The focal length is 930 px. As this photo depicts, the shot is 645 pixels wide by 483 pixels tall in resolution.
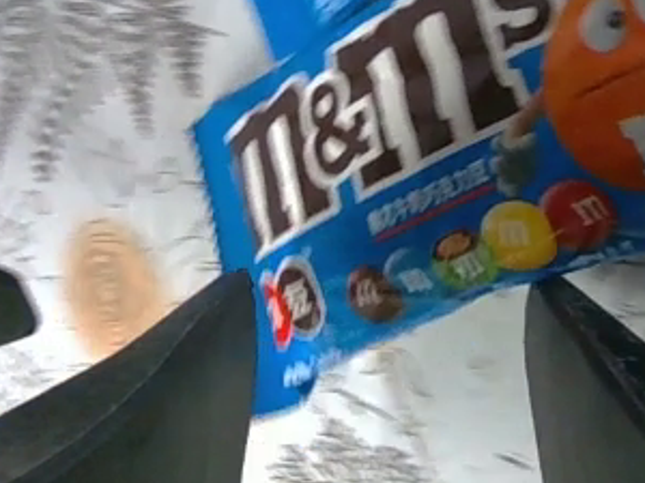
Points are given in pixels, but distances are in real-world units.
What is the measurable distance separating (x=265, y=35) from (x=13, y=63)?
0.104m

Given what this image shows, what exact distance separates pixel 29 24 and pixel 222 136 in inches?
3.57

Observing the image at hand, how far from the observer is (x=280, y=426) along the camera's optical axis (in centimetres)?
20.8

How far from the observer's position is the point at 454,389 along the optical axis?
17.5cm

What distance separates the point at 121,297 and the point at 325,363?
0.090m

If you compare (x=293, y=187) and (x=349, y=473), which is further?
(x=349, y=473)

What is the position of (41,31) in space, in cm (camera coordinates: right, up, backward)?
(-7.0, 5.3, -23.7)

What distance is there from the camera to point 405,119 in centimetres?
13.9

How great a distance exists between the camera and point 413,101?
137 millimetres

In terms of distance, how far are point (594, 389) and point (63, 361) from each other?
0.189m

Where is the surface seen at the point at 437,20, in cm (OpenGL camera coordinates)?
(1.7, 3.2, -13.3)

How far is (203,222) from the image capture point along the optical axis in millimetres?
211

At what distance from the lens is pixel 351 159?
14.8cm

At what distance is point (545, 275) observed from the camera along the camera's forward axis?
129 millimetres

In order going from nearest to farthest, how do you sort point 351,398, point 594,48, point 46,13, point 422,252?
point 594,48 → point 422,252 → point 351,398 → point 46,13

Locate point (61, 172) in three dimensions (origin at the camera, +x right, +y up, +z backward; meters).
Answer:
(-0.066, 0.018, -0.242)

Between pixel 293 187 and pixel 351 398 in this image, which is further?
pixel 351 398

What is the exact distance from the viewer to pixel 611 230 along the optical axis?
0.121 meters

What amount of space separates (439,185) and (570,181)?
21 mm

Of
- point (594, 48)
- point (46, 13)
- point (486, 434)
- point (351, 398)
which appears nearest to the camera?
point (594, 48)

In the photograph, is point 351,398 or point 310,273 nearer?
point 310,273

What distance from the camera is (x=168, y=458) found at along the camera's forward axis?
9.5 centimetres

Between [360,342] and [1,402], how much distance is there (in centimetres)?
16.5
